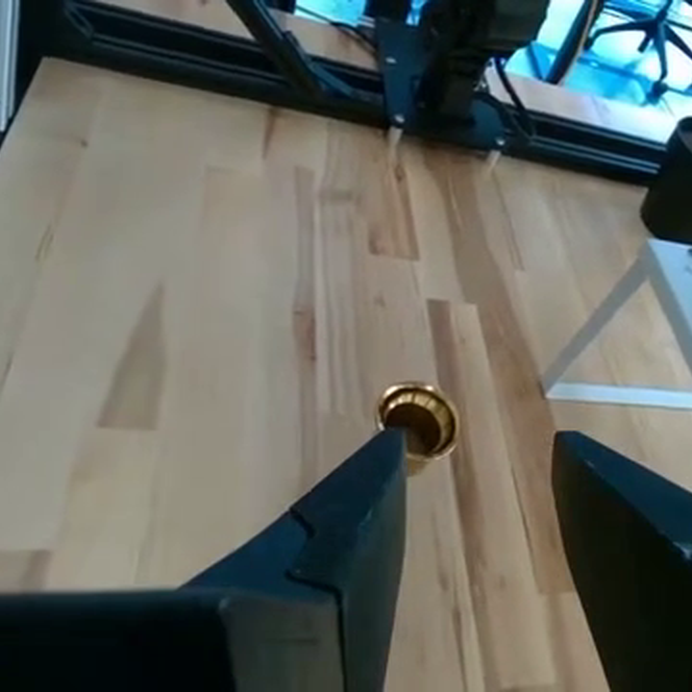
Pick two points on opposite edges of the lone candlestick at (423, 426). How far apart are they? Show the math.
Real size ~ 3.2 cm
Edge pixels: (396, 384), (442, 455)
Apparent size = sqrt((442 - 396)**2 + (455 - 384)**2) = 85 px
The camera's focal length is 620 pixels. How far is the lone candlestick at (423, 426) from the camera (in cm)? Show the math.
Distance from the camera = focal length * real size / apparent size = 620 * 3.2 / 85 = 23.3 cm
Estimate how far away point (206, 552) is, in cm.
32.9
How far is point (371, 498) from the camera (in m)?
0.077
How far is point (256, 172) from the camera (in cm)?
52.3
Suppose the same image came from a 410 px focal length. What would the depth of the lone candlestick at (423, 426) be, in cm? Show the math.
Distance from the camera = focal length * real size / apparent size = 410 * 3.2 / 85 = 15.4 cm
